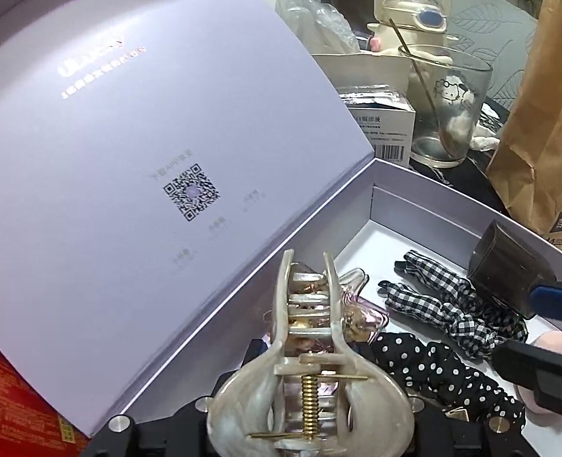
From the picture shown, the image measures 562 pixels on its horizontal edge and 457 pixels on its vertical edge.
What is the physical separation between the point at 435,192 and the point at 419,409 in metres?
0.133

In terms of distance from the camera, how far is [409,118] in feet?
0.671

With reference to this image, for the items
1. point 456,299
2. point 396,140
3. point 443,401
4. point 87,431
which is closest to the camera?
point 87,431

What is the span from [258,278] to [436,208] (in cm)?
11.8

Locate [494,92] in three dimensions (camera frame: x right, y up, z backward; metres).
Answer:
(0.385, 0.276, -0.402)

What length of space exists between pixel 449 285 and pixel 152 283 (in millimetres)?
152

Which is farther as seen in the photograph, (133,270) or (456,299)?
(456,299)

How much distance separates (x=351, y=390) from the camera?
0.068 meters

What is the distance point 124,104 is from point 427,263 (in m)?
0.179

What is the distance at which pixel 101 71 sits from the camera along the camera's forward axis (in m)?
0.103

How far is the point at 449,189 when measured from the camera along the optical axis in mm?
153

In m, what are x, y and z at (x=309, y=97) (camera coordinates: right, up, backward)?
(0.014, 0.075, -0.157)

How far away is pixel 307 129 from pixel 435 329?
0.446 feet

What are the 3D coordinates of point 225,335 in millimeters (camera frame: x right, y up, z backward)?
(-27, -50, -131)

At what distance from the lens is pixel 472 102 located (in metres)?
0.200

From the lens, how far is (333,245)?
7.21 inches

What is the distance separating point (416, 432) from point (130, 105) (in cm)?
15.8

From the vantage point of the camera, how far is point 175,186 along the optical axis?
0.388 ft

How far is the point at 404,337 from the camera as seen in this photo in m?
0.132

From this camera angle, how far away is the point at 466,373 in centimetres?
11.0

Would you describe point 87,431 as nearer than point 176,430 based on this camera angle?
No

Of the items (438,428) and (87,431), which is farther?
(87,431)

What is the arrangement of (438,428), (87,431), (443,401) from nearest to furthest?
(438,428)
(87,431)
(443,401)
